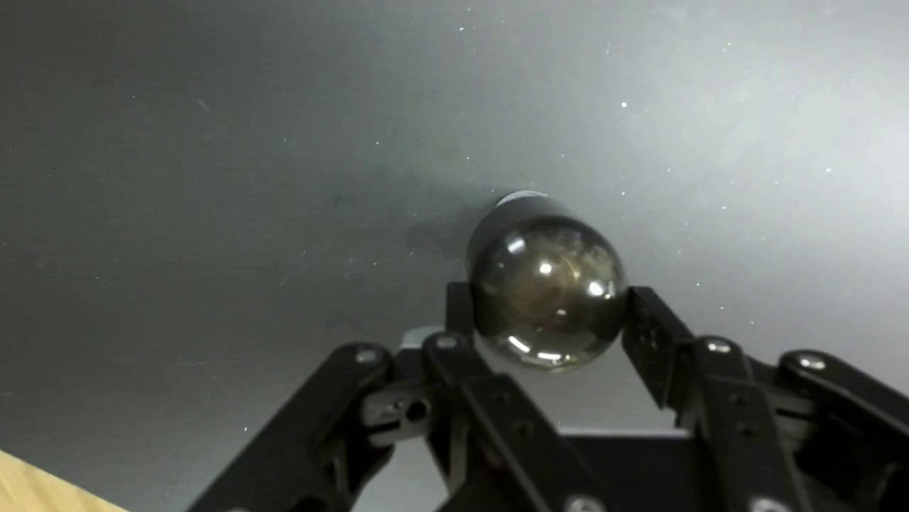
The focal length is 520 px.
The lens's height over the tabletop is 37.8 centimeters.
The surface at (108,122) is 0.0 centimeters above the tabletop.
